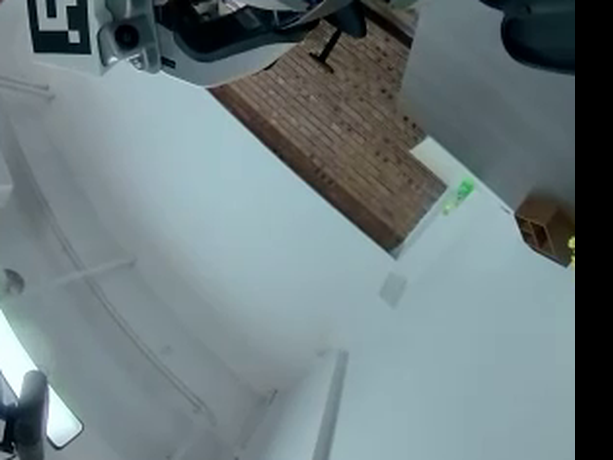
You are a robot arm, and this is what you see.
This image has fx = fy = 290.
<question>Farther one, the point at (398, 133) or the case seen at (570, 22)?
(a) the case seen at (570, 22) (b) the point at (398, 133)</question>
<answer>b</answer>
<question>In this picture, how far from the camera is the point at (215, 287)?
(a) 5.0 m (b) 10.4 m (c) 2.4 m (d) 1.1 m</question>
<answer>c</answer>
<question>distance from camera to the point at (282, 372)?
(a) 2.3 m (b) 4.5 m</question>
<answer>a</answer>
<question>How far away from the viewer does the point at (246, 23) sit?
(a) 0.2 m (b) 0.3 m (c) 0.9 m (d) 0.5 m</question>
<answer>a</answer>
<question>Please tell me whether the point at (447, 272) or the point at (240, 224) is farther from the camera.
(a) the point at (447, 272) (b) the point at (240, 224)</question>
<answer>b</answer>
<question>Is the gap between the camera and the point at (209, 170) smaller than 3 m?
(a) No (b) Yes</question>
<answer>b</answer>
